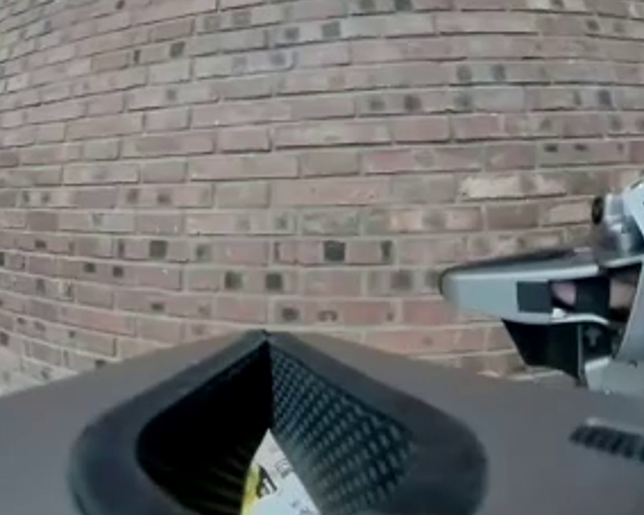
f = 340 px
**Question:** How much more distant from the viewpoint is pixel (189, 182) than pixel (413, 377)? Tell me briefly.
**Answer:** Roughly 0.591 metres.

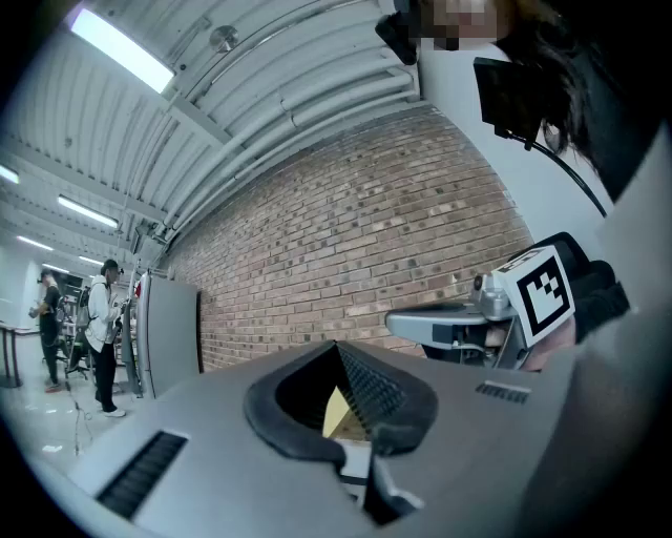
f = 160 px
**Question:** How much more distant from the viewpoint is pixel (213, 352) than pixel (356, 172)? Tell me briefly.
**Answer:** Roughly 0.171 metres.

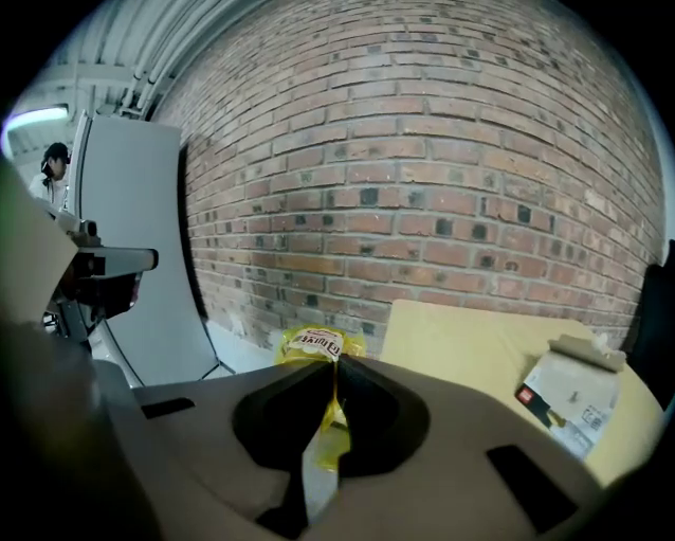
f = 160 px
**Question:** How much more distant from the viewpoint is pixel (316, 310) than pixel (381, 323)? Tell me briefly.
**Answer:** Roughly 0.069 metres.

